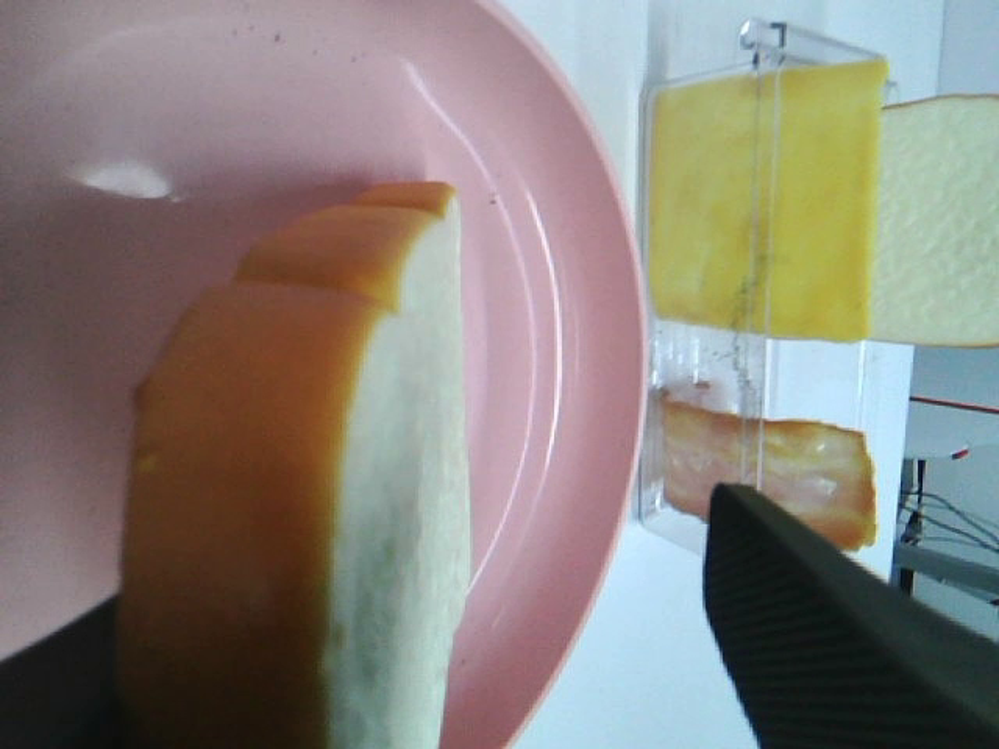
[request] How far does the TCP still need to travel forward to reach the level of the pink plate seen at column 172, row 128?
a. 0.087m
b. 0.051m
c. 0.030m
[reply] b
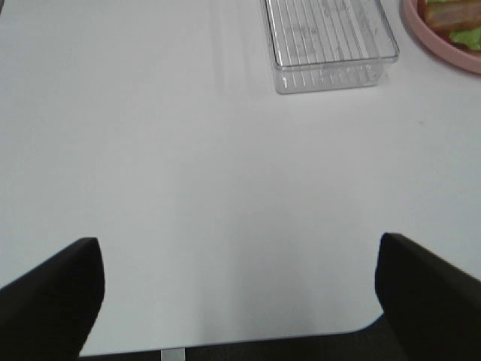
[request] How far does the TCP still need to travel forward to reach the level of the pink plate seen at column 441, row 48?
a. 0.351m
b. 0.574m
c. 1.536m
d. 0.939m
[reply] a
